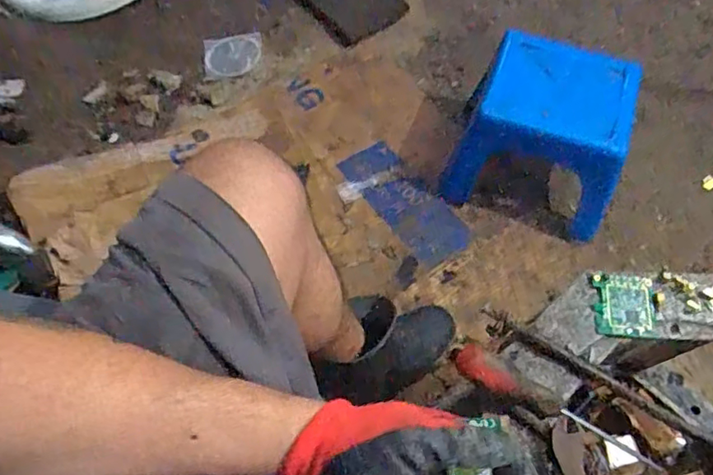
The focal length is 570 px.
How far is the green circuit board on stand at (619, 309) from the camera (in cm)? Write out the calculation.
Endpoints: (592, 307), (656, 307)
True size ~ 6.4 cm
Size in pixels = 656 - 592 = 64 px
Depth = focal length * true size / size in pixels = 570 * 6.4 / 64 = 57.0 cm
